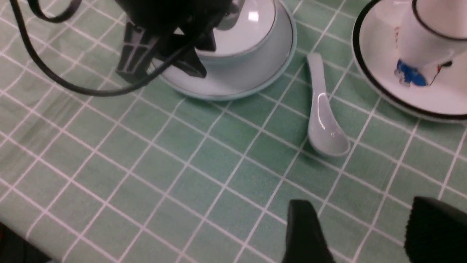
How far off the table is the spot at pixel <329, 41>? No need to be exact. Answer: approximately 0.00 meters
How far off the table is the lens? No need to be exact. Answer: approximately 0.34 meters
